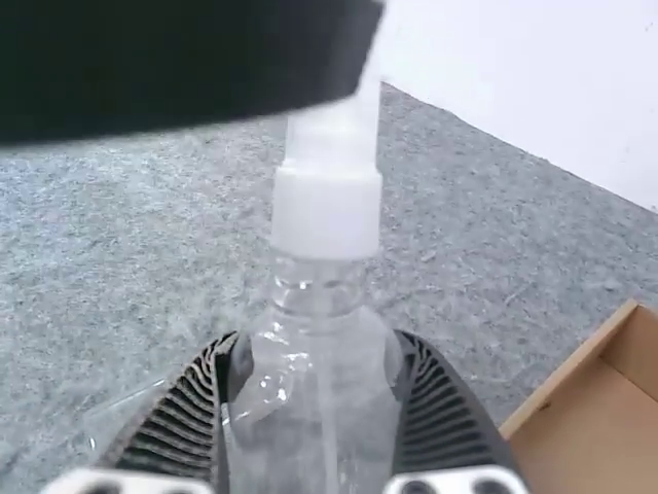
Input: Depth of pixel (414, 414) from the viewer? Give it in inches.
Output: 3.7in
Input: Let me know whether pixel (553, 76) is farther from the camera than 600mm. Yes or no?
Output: No
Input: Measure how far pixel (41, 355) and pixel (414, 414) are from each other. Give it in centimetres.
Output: 26.8cm
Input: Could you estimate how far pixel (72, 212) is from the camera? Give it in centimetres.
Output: 34.9cm
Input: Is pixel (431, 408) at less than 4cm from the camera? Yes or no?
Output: No
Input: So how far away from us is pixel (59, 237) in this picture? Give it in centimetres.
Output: 33.2cm
